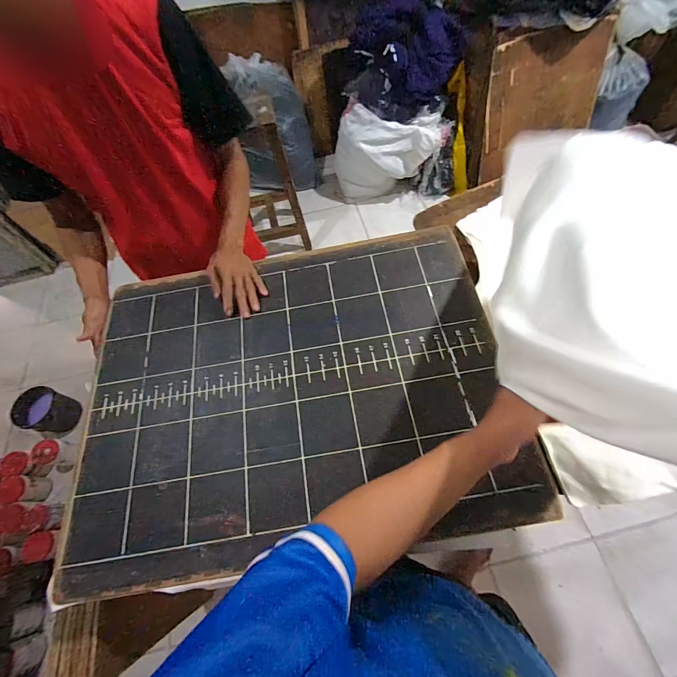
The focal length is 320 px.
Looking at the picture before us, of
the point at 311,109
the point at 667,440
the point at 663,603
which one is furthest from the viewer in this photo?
the point at 311,109

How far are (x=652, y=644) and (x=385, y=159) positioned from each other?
2287mm

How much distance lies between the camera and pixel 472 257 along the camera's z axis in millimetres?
836

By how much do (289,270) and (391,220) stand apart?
1.596m

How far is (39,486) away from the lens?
142.3 centimetres

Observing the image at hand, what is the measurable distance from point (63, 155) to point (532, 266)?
2.967 feet

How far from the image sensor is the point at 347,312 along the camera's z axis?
0.675 meters

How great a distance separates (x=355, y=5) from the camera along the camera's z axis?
5.556 ft

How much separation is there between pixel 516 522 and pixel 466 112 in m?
2.068

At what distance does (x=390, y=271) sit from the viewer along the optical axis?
2.319ft

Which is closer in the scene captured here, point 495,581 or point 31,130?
point 31,130

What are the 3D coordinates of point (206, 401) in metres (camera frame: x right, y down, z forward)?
(-0.251, 0.121, 0.617)

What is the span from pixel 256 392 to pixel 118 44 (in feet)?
2.080

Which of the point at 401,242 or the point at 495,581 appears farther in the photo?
the point at 495,581

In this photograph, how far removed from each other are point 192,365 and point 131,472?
21.1 cm

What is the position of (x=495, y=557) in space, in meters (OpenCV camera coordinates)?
(0.595, 0.826, 1.228)

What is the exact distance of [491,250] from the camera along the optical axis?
808 mm

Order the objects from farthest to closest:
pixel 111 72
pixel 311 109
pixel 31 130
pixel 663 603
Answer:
pixel 311 109 > pixel 663 603 > pixel 31 130 > pixel 111 72

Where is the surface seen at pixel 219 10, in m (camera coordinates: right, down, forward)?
(-0.667, -1.842, 1.805)

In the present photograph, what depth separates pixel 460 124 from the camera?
1.845 metres

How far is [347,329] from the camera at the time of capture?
660 mm

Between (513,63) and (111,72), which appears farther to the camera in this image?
(513,63)

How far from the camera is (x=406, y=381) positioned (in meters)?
0.602
